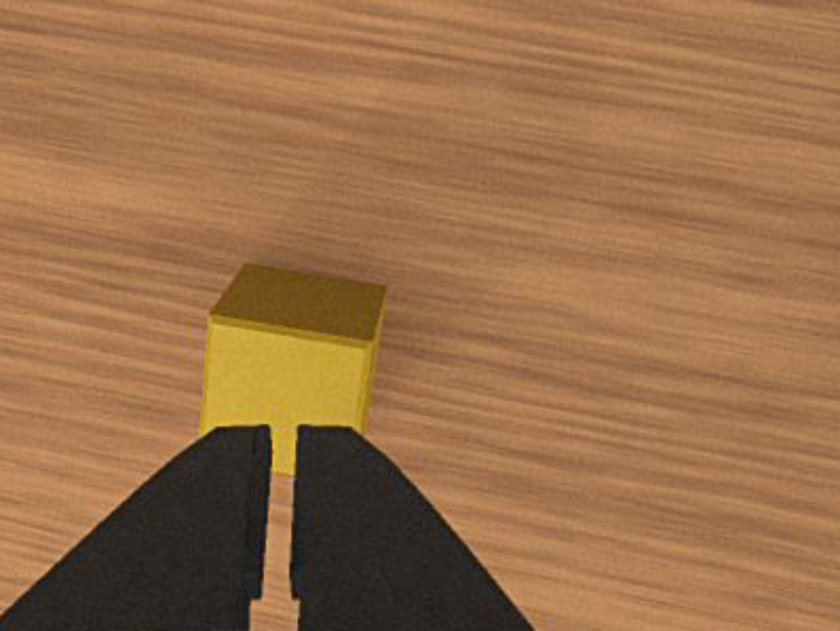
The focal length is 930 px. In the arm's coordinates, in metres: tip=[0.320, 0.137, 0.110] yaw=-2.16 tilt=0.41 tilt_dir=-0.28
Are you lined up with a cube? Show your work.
Cube: pixel (292, 355)
Where the gripper would land: (355, 254)
Error right in the picture: about -0.009 m
Error up in the picture: about -0.011 m
Picture right, in the arm's axes = (cos(yaw), sin(yaw)) = (cos(-2.16), sin(-2.16)) = (-0.556, -0.831)
Picture up, in the arm's axes = (-sin(yaw), cos(yaw)) = (0.831, -0.556)
Move = error right * picture right + error up * picture up = -0.009 * (-0.556, -0.831) + (-0.011) * (0.831, -0.556) = (-0.004, 0.014) m
Target = tip + move = (0.320, 0.137) + (-0.004, 0.014) = (0.316, 0.151) m
Length of the move = sqrt((-0.004)^2 + 0.014^2) = 0.015 m
Lined up (within 0.02 m)? 0.015 < 0.02, so yes
